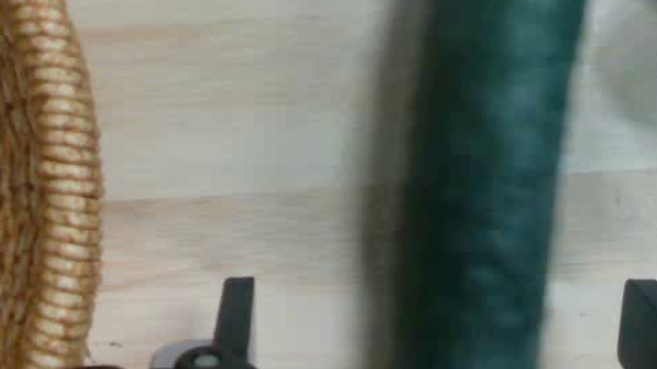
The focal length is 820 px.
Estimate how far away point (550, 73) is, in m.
0.187
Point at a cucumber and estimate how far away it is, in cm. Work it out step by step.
Pixel: (501, 101)
Opposite edges: (415, 114), (562, 134)
Size in the image = sqrt((562 - 415)^2 + (134 - 114)^2) = 148 px
True size: about 3.6 cm
Distance from the camera = focal length * true size / size in the image = 820 * 3.6 / 148 = 19.9 cm
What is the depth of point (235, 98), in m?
0.224
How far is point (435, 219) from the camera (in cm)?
19.6
